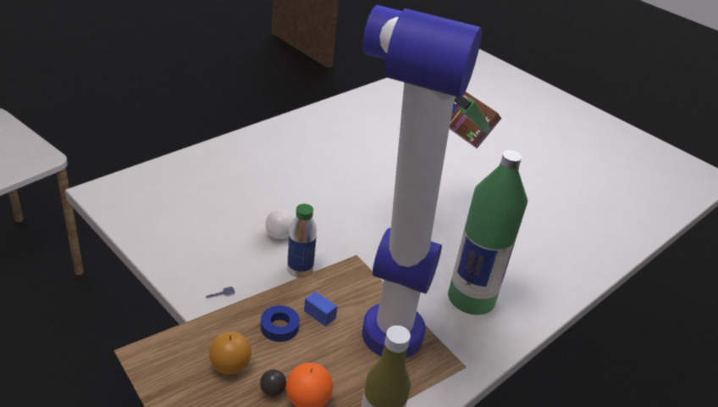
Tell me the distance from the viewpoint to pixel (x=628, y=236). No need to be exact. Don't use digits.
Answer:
One hundred forty-nine centimetres.
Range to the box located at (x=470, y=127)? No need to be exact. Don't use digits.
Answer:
One hundred thirty-two centimetres.
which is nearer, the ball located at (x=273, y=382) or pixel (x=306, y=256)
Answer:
The ball located at (x=273, y=382).
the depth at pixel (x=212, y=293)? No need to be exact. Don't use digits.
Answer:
One hundred twenty-three centimetres.
